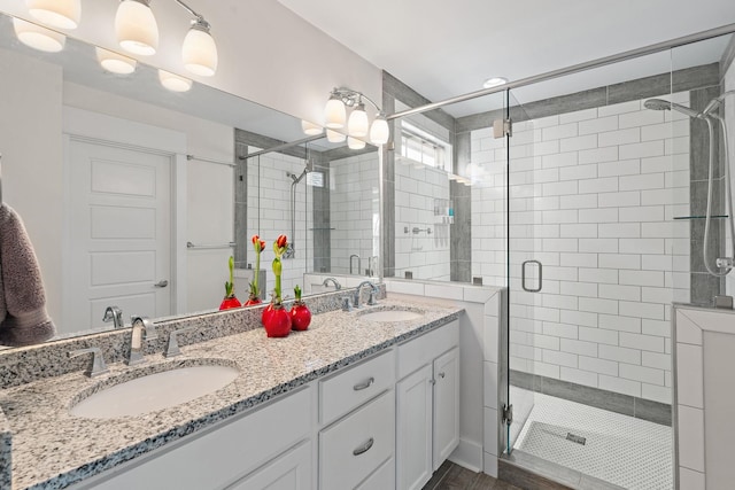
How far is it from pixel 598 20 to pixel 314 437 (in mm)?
2528

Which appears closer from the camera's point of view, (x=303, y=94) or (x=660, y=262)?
(x=303, y=94)

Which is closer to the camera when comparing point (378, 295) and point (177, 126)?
point (177, 126)

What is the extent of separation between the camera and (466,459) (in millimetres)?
2084

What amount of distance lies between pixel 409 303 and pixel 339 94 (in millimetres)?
1368

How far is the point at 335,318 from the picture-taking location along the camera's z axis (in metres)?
1.91

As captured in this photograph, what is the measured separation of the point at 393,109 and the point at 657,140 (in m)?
1.92

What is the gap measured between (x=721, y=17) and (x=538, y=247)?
1.74 m

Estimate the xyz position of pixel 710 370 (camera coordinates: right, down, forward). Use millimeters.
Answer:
(1385, 506, 1457)

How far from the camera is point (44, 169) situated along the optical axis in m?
1.10

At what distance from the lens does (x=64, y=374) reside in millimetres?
1088

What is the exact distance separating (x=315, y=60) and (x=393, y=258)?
137 centimetres

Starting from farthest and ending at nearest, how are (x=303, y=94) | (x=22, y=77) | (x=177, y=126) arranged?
(x=303, y=94)
(x=177, y=126)
(x=22, y=77)

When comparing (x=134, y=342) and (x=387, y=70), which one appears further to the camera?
(x=387, y=70)

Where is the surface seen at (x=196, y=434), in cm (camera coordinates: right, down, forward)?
(-40, 45, 86)

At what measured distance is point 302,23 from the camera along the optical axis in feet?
6.61

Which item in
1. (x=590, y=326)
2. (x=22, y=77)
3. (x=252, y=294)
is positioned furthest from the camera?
(x=590, y=326)

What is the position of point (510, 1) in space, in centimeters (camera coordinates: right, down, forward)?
(74, -126, 186)

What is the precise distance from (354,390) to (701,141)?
172cm

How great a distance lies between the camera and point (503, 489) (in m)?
1.90

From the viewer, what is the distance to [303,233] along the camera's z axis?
2.03 meters

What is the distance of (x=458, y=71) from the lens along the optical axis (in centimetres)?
263

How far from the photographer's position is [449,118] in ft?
9.63
